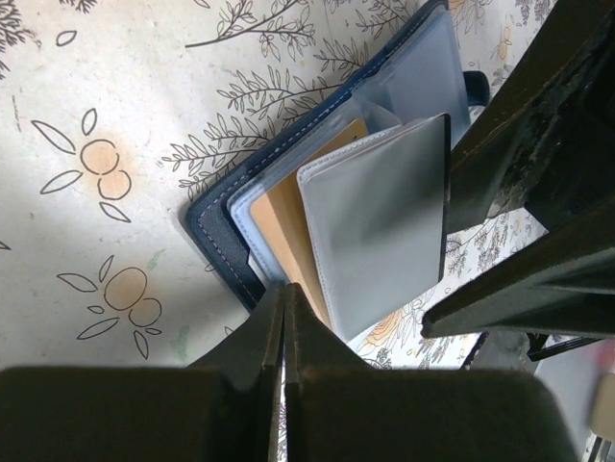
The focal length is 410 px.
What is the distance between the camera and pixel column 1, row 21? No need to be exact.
~3 inches
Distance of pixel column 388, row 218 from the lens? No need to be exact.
~6 inches
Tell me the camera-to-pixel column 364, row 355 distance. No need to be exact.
~8 inches
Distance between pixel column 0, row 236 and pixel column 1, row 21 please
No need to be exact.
~2 inches
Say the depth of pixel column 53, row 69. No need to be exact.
~4 inches
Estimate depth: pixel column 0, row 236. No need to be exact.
~4 inches
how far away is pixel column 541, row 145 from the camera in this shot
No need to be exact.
~6 inches
